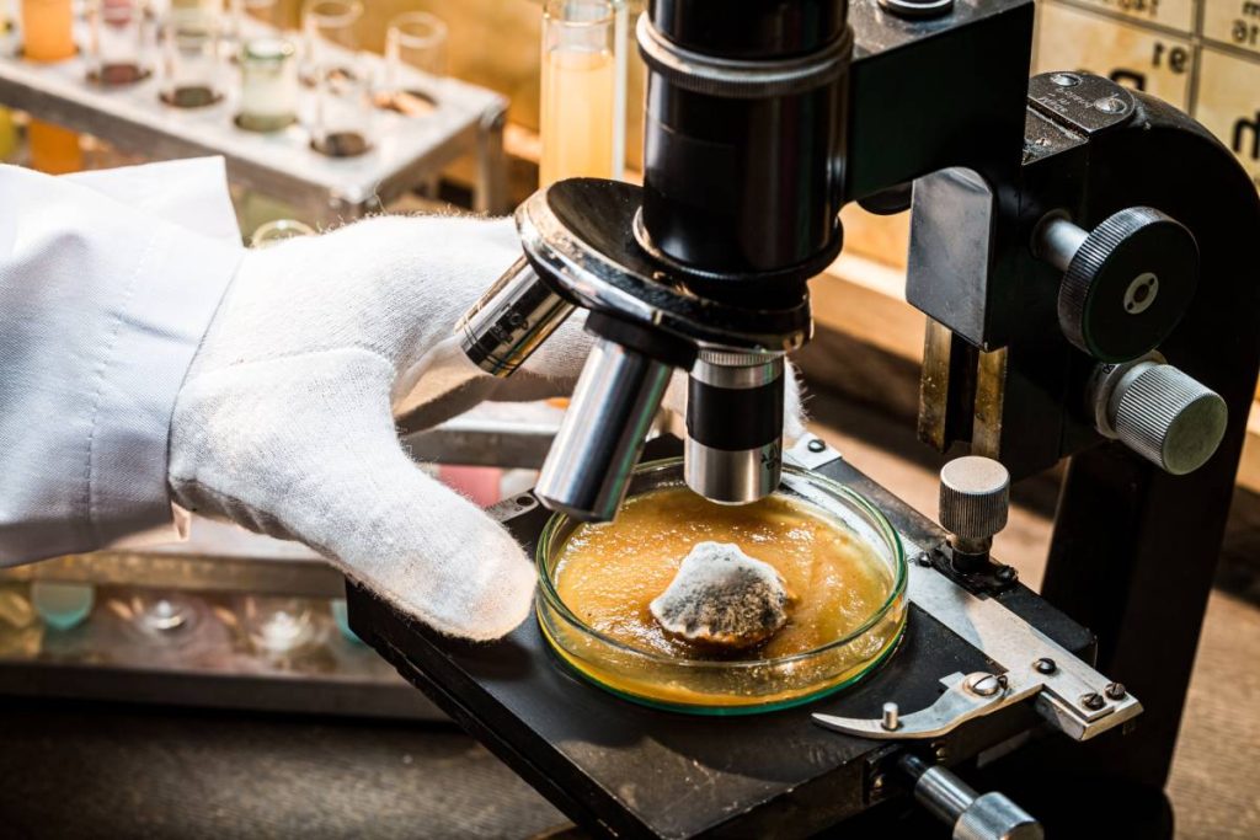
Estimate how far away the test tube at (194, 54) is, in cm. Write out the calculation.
Opposite edges: (190, 0), (190, 109)
Physical span: about 4.0 cm
Span in the image = 109 - 0 = 109 px
Focal length: about 3210 px
Distance = focal length * physical span / span in the image = 3210 * 4.0 / 109 = 117.8 cm
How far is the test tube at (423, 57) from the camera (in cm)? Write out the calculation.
Opposite edges: (415, 11), (412, 116)
Physical span: about 4.0 cm
Span in the image = sqrt((415 - 412)^2 + (116 - 11)^2) = 105 px
Distance = focal length * physical span / span in the image = 3210 * 4.0 / 105 = 122.3 cm
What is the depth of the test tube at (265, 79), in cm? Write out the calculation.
Opposite edges: (265, 38), (265, 133)
Physical span: about 3.4 cm
Span in the image = 133 - 38 = 95 px
Distance = focal length * physical span / span in the image = 3210 * 3.4 / 95 = 114.9 cm
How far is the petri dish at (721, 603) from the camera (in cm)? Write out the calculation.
Opposite edges: (537, 591), (908, 591)
Physical span: about 8.9 cm
Span in the image = 908 - 537 = 371 px
Distance = focal length * physical span / span in the image = 3210 * 8.9 / 371 = 77.0 cm
